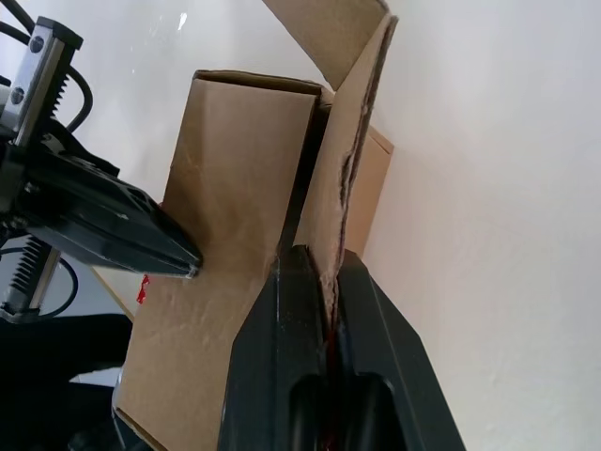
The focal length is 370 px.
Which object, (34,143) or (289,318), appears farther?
(34,143)

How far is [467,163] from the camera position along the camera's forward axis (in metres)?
0.179

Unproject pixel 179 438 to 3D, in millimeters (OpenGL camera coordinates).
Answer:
(-37, -69, -119)

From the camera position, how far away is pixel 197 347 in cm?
12.1

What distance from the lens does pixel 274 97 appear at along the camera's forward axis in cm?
11.7

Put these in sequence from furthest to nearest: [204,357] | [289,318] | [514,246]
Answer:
[514,246] > [204,357] > [289,318]

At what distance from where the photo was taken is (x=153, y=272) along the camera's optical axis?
0.128 metres

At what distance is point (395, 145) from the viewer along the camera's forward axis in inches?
7.70

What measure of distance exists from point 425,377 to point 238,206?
81mm

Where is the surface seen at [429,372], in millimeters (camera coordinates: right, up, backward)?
(23, -25, -61)

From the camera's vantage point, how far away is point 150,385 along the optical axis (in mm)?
127

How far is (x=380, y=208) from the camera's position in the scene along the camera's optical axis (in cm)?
19.8

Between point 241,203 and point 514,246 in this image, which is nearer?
point 241,203

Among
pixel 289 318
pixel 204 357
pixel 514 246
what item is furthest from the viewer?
pixel 514 246

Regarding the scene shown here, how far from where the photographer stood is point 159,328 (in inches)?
5.22

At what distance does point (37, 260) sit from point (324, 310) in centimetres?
15.8

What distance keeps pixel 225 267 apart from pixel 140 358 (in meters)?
0.048

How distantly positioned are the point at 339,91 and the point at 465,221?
0.345ft

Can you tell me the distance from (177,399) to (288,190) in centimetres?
7.8

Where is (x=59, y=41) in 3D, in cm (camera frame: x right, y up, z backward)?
(-8.6, 6.7, -13.5)

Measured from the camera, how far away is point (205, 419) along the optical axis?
0.382ft

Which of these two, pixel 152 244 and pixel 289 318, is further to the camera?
pixel 152 244

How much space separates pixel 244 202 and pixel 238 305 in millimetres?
34
